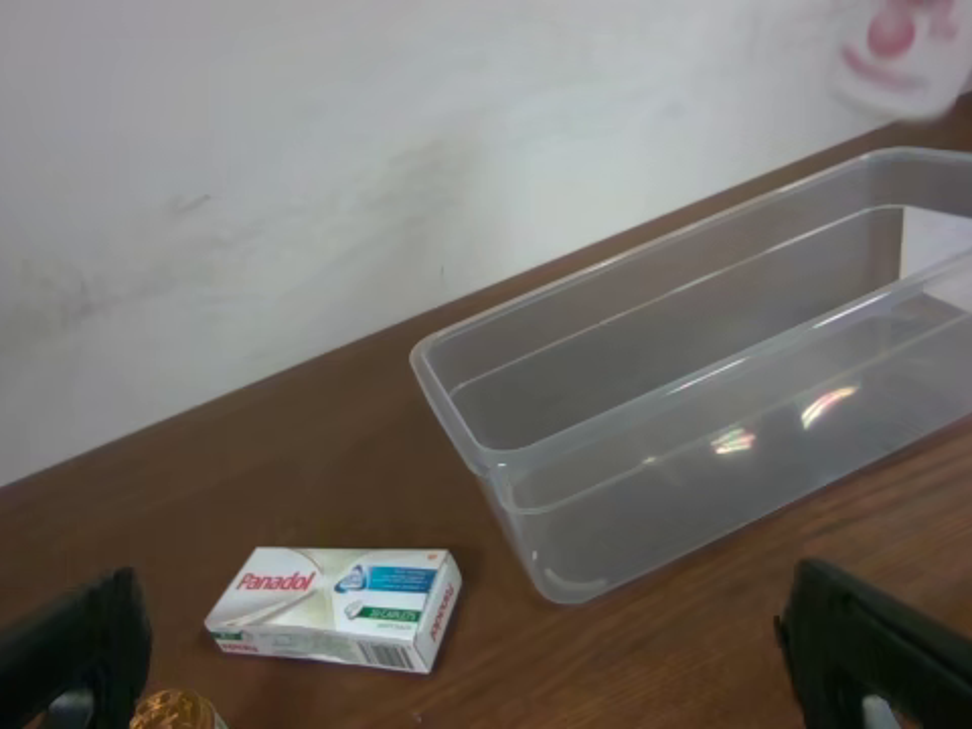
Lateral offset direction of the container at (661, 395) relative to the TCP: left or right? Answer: Right
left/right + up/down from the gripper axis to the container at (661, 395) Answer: 7.3 cm to the right, 5.1 cm down
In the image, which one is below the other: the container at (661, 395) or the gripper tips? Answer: The gripper tips
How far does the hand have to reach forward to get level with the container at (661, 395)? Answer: Roughly 15.4 cm
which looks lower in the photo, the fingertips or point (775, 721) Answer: Point (775, 721)
